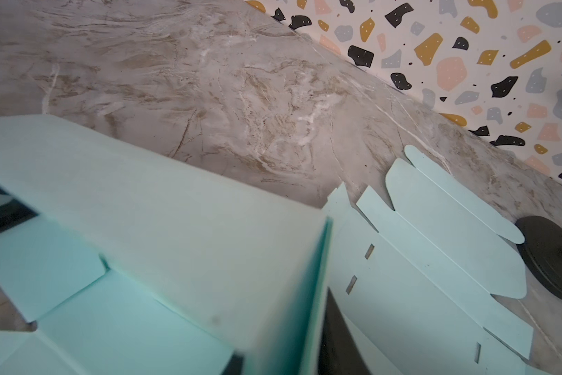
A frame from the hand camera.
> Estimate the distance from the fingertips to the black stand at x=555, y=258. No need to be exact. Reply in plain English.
The Euclidean distance from the gripper fingertips to the black stand at x=555, y=258 is 437 mm.
